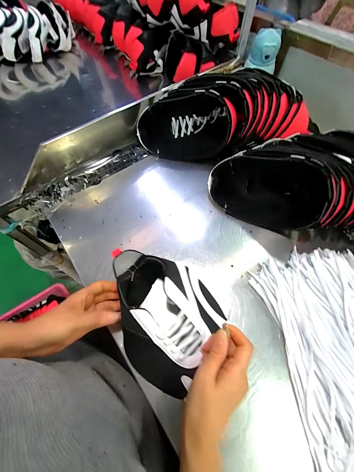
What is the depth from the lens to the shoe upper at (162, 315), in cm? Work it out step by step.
Edge pixels: (169, 260), (169, 395)
True span across the line of sight ≈ 21.8 cm
Apparent span = 395 - 260 = 135 px
Focal length ≈ 200 px
Depth = focal length × true span / apparent span = 200 × 21.8 / 135 = 32.3 cm
